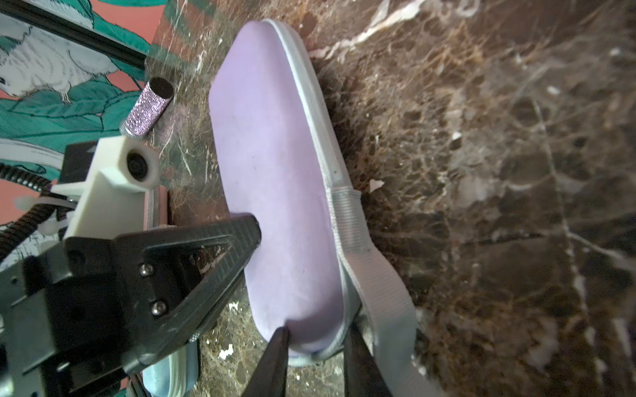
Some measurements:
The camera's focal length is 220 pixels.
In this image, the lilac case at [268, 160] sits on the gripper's left.
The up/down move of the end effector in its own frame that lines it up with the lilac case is 5.5 cm up.
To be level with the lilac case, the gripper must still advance 5.1 cm.
